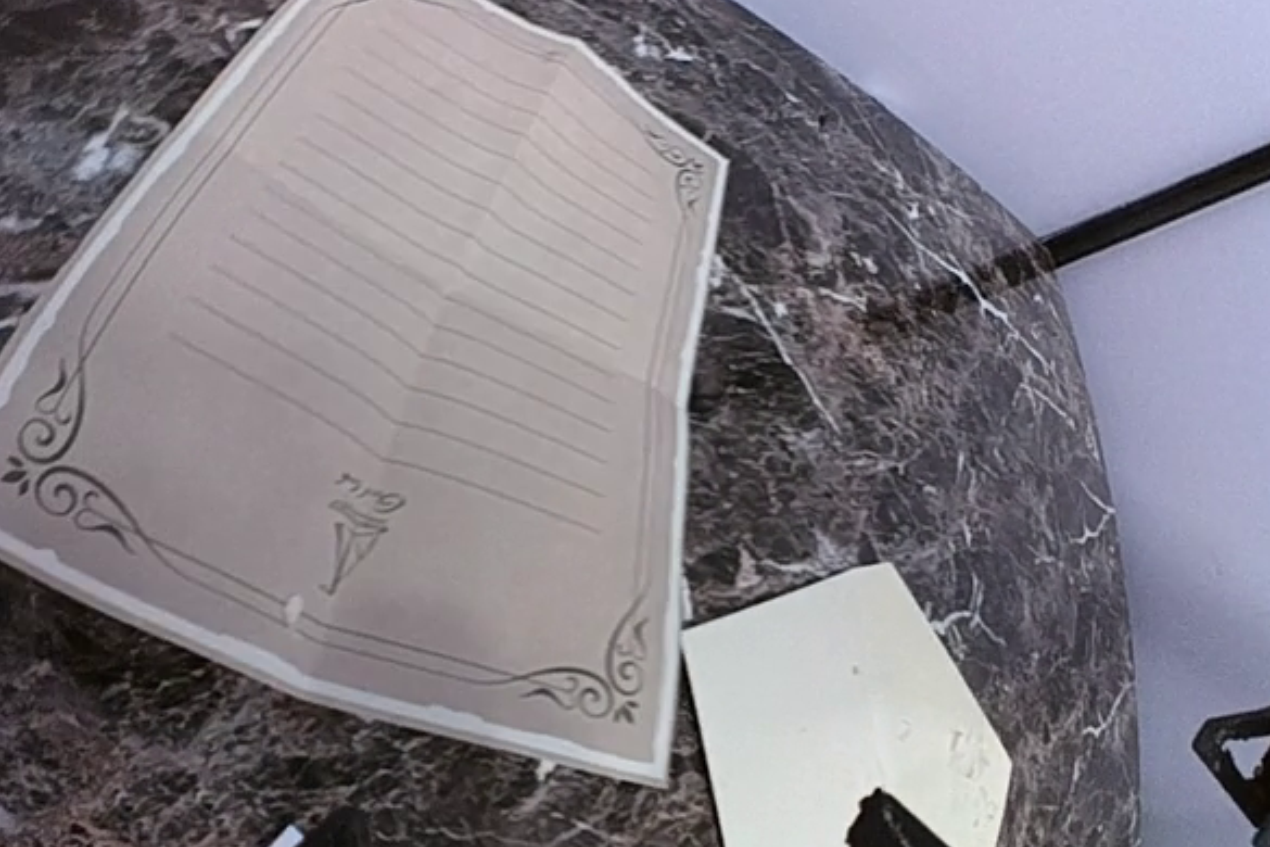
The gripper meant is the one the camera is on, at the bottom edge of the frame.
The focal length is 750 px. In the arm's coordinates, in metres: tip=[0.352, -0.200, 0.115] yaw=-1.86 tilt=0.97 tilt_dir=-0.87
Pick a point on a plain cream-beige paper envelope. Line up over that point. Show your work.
Plain cream-beige paper envelope: at (830, 696)
Where the gripper would land: (360, 775)
Error right in the image ≈ 0.185 m
Error up in the image ≈ 0.019 m
Image right, in the arm's axes = (cos(yaw), sin(yaw)) = (cos(-1.86), sin(-1.86)) = (-0.285, -0.958)
Image up, in the arm's axes = (-sin(yaw), cos(yaw)) = (0.958, -0.285)
Move = error right * image right + error up * image up = 0.185 * (-0.285, -0.958) + 0.019 * (0.958, -0.285) = (-0.035, -0.183) m
Goal = tip + move = (0.352, -0.200) + (-0.035, -0.183) = (0.317, -0.383) m
Distance to move = sqrt((-0.035)^2 + (-0.183)^2) = 0.186 m
Already lined up (within 0.02 m)? 0.186 >= 0.02, so no
